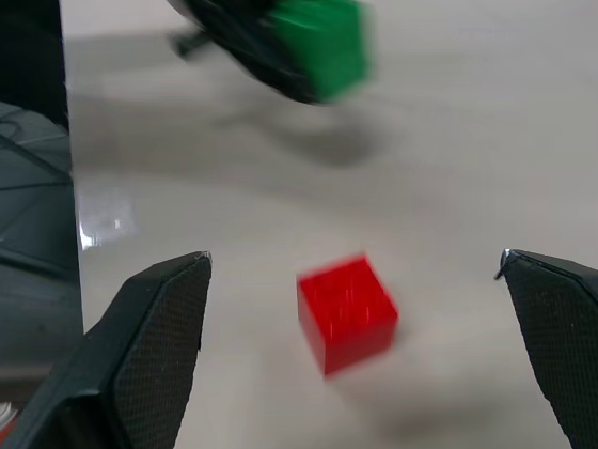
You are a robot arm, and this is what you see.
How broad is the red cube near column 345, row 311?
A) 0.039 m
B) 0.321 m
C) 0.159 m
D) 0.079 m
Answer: A
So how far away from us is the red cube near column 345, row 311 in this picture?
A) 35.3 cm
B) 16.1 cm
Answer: B
